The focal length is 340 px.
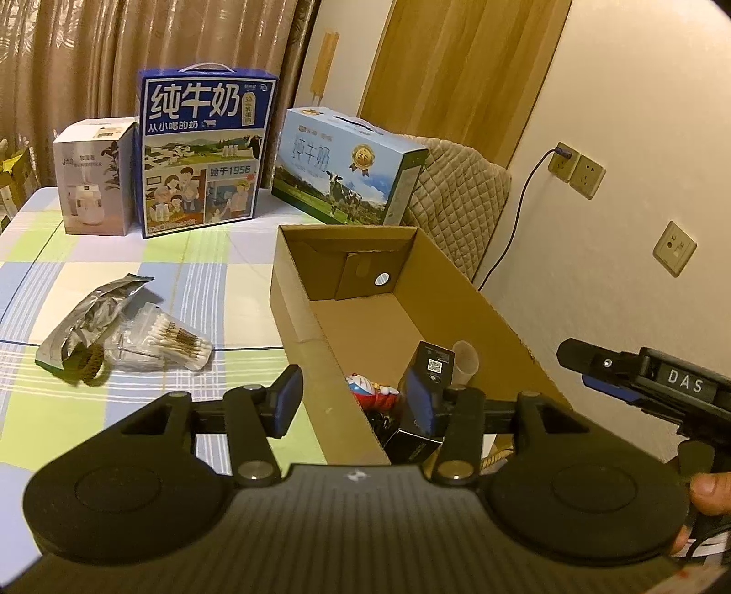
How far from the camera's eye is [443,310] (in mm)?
468

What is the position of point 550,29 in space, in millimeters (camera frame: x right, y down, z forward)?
(547, -734, 629)

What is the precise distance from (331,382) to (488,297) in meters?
0.880

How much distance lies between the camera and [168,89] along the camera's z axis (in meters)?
0.376

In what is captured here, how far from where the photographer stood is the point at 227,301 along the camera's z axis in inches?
18.29

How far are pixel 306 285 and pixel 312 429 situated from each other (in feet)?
0.689

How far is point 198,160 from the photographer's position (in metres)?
0.489

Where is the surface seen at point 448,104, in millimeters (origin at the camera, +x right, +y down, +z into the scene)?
(229, -464, 742)

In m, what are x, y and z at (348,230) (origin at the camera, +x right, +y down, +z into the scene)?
(-0.011, -0.079, 0.447)

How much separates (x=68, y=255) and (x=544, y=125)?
1160mm

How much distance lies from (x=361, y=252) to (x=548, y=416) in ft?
1.362

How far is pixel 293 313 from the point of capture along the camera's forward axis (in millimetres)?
368

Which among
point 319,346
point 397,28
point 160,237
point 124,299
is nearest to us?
point 319,346

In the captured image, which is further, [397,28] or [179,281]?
[397,28]

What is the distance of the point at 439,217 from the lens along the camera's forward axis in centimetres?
89.2

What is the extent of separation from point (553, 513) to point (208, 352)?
396 mm

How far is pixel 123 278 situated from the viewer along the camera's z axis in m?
0.401

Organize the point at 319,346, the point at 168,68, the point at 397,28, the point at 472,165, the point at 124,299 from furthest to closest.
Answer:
the point at 168,68, the point at 472,165, the point at 397,28, the point at 124,299, the point at 319,346

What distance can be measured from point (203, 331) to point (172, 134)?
0.999 ft

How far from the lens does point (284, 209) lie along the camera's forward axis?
0.700 meters

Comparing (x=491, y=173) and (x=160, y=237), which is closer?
(x=160, y=237)

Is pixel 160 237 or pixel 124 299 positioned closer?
pixel 124 299

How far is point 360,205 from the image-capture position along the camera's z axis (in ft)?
2.082
